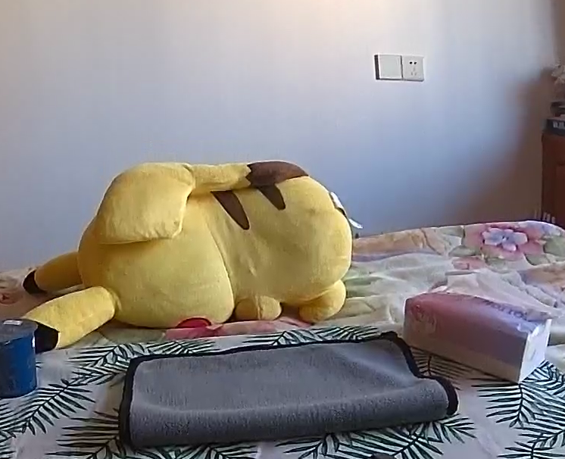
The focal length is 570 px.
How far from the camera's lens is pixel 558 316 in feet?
2.52

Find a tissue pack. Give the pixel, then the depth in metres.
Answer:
(477, 335), 0.569 metres

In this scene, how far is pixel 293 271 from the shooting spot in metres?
0.77

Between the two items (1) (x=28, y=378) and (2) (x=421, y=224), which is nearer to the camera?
(1) (x=28, y=378)

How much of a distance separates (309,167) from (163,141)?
1.534ft

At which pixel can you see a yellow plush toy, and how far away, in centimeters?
(216, 257), 75.0 centimeters

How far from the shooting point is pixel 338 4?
5.737ft

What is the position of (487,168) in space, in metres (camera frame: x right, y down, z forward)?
(0.736, -0.237, 1.929)

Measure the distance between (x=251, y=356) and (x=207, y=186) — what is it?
11.08 inches

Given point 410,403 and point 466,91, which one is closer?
point 410,403

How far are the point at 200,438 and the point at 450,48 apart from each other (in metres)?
1.75

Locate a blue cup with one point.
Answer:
[5, 357]

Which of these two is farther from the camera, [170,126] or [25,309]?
[170,126]

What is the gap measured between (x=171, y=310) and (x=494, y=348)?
40.4 cm

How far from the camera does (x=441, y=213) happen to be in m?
1.93

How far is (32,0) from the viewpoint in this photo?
61.28 inches

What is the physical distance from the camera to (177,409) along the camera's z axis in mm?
453

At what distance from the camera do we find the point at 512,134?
1.92 metres

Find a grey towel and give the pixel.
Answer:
(280,389)

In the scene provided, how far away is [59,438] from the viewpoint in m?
0.43

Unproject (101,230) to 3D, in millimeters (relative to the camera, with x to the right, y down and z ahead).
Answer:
(-226, -2, 689)
